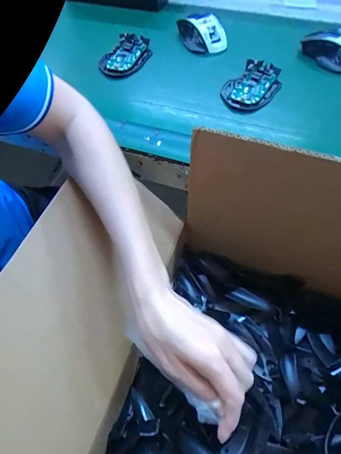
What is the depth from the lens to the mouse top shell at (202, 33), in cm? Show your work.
Opposite edges: (178, 33), (225, 33)
Physical span across the view ≈ 8.9 cm
Span in the image = 225 - 178 = 47 px
Focal length ≈ 290 px
Distance = focal length · physical span / span in the image = 290 · 8.9 / 47 = 54.9 cm
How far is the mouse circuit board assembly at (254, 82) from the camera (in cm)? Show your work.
Opposite edges: (273, 65), (231, 108)
Physical span across the view ≈ 9.8 cm
Span in the image = √((273 - 231)² + (108 - 65)²) = 60 px
Distance = focal length · physical span / span in the image = 290 · 9.8 / 60 = 47.4 cm
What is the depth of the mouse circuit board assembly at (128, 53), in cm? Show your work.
Opposite edges: (142, 35), (109, 77)
Physical span across the view ≈ 9.7 cm
Span in the image = √((142 - 109)² + (77 - 35)²) = 53 px
Distance = focal length · physical span / span in the image = 290 · 9.7 / 53 = 53.1 cm
